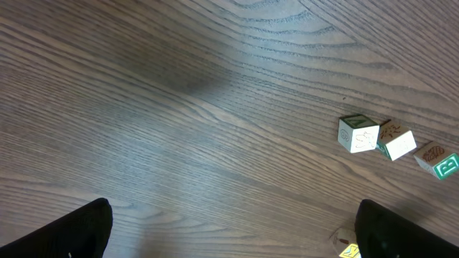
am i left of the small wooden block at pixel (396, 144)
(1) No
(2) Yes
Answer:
2
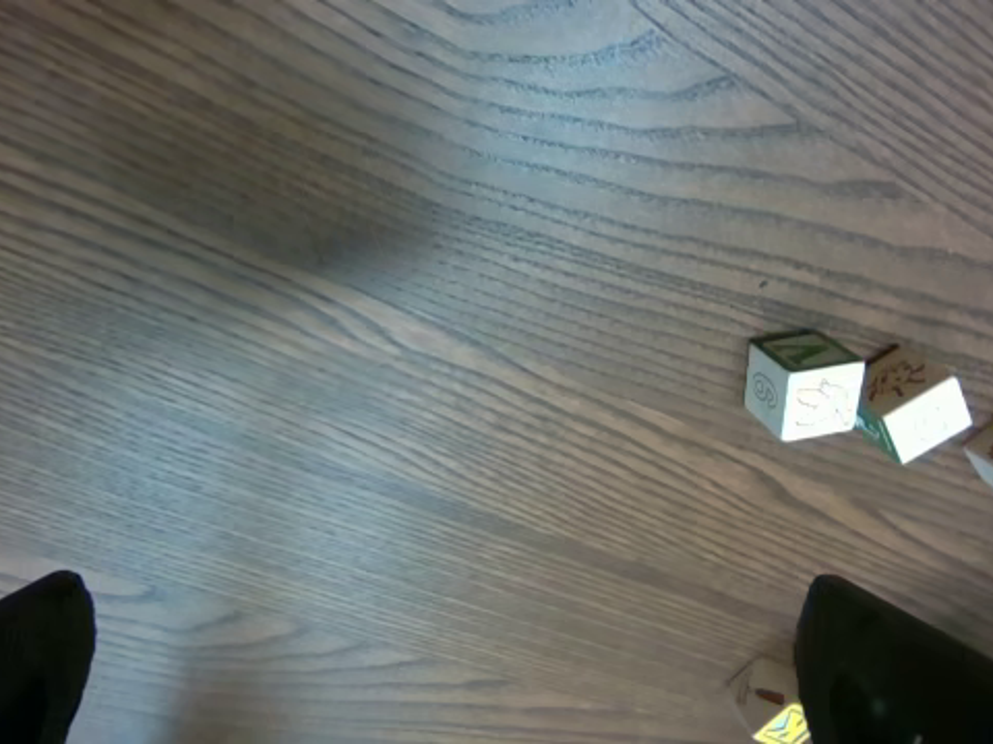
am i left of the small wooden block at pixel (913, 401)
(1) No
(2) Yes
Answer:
2
